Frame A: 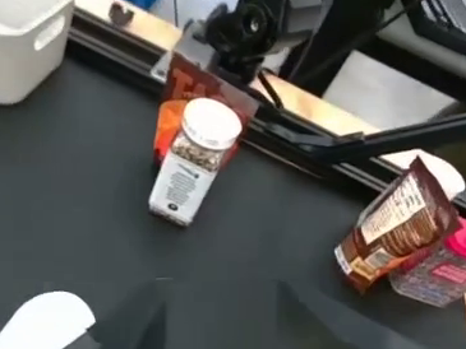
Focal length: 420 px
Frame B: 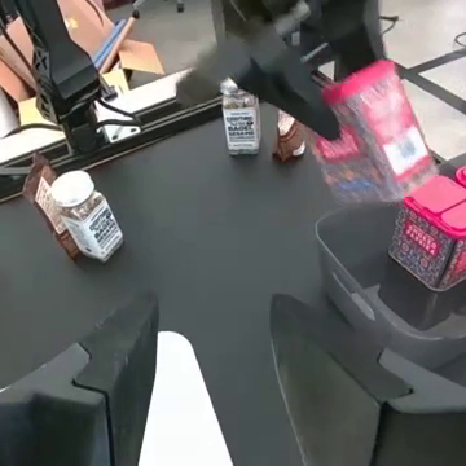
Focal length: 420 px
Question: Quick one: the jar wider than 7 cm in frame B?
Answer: No.

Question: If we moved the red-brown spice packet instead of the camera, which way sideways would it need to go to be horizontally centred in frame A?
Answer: Left.

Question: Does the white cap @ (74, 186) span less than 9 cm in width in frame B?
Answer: Yes.

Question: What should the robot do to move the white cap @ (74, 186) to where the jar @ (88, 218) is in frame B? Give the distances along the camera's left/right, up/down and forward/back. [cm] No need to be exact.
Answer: 1 cm to the right; 3 cm down; 1 cm forward.

